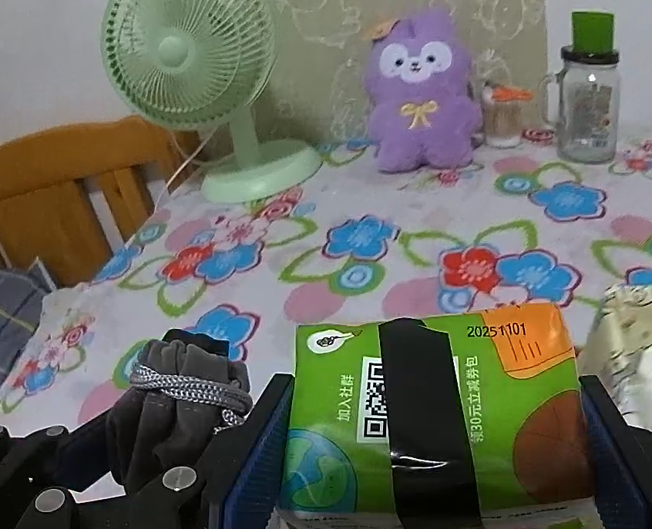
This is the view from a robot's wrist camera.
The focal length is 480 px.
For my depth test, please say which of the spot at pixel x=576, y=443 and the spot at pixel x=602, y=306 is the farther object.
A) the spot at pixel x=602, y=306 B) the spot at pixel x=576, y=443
A)
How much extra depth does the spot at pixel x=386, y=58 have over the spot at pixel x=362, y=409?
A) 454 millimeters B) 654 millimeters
A)
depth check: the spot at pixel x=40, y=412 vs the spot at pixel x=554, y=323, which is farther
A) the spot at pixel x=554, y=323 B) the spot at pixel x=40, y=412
B)
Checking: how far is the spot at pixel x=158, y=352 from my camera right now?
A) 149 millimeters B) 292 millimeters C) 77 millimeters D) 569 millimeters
A)
